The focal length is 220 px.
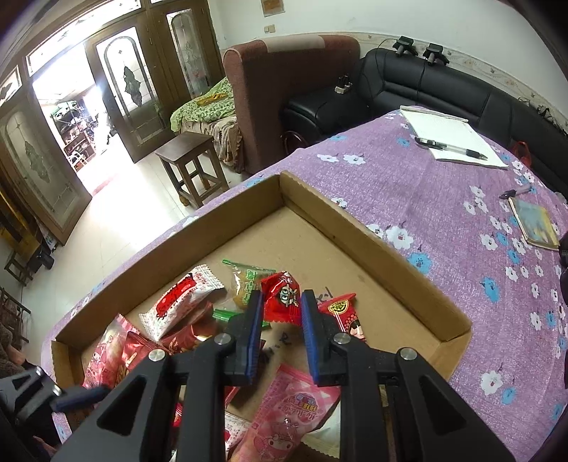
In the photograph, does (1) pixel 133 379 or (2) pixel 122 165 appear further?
(2) pixel 122 165

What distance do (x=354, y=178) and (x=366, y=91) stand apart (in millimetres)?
1258

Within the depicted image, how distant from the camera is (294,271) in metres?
0.17

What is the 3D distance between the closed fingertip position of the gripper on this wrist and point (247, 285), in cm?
3.0

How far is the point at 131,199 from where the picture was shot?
1.71 metres

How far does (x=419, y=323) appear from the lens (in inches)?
5.10

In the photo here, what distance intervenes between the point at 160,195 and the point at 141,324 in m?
1.79

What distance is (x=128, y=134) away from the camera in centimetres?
199.6

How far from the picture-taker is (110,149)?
9.025ft

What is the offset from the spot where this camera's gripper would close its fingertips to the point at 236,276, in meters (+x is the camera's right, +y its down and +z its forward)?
(-0.034, -0.010, 0.021)

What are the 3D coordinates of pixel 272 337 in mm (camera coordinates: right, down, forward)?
(-7, 68, 140)

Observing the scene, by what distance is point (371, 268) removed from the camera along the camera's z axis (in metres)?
0.15

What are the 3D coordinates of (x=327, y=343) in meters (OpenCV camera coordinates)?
(0.018, 0.040, 0.077)

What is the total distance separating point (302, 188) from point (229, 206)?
0.06 m

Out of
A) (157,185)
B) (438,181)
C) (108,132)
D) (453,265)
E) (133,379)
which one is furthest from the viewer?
(108,132)

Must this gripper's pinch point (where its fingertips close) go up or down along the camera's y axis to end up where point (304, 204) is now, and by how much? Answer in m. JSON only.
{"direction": "up", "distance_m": 0.066}

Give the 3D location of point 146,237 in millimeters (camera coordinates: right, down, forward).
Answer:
(-986, -13, 1358)

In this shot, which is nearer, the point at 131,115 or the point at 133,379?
the point at 133,379

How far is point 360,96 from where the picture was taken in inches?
42.63

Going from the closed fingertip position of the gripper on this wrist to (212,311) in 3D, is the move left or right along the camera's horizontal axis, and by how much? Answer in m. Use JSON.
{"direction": "left", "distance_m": 0.050}

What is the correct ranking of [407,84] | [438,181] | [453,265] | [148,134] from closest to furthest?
1. [453,265]
2. [438,181]
3. [407,84]
4. [148,134]

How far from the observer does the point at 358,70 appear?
1.03 meters

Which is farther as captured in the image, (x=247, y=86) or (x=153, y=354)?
(x=247, y=86)

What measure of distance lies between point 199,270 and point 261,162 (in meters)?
1.22

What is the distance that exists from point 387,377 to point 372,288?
0.10 meters

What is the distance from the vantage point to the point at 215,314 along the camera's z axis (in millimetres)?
138

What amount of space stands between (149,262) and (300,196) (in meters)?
0.14
